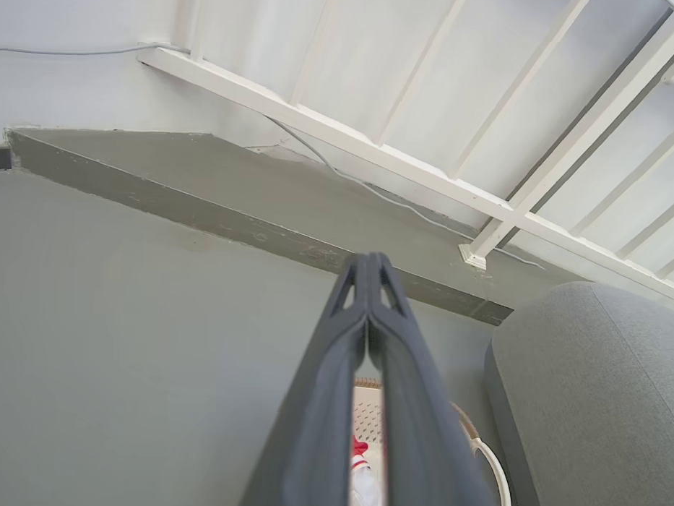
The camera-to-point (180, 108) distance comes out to 29.9 inches.
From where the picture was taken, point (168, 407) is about 18.8 inches away.
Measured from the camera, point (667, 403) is 15.9 inches away.
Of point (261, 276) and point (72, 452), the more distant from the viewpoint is point (261, 276).
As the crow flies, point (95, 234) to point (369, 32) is 28.7 inches.
